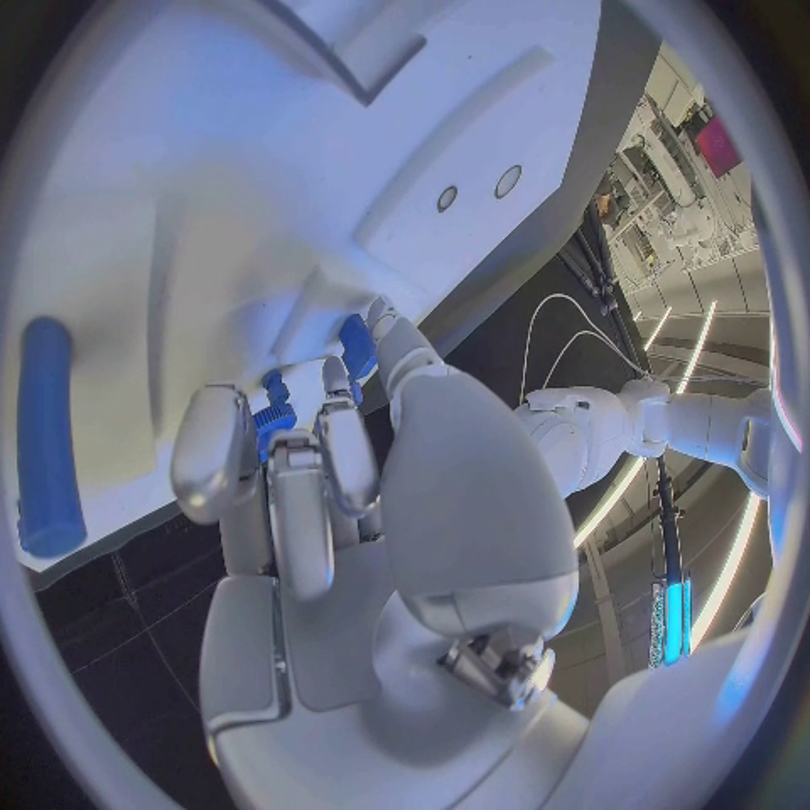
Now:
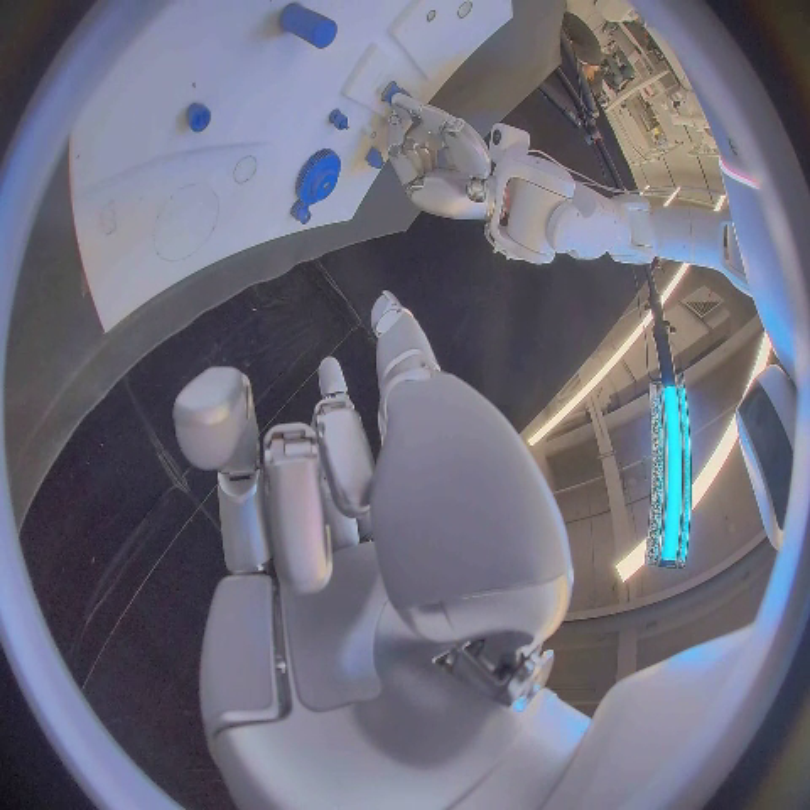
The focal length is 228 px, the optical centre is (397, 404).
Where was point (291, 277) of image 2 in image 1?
hidden
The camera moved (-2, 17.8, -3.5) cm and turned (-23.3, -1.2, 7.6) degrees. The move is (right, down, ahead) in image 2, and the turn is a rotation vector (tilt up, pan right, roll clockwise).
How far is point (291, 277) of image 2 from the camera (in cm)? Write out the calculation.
In image 1: hidden, so can't triangulate
Depth ≈ 73.8 cm
